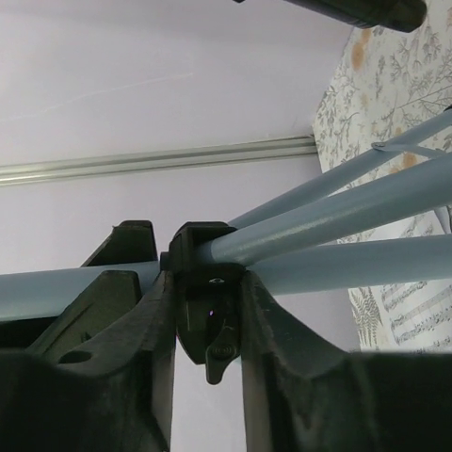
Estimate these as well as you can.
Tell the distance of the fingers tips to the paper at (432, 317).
Approx. 39.5 cm.
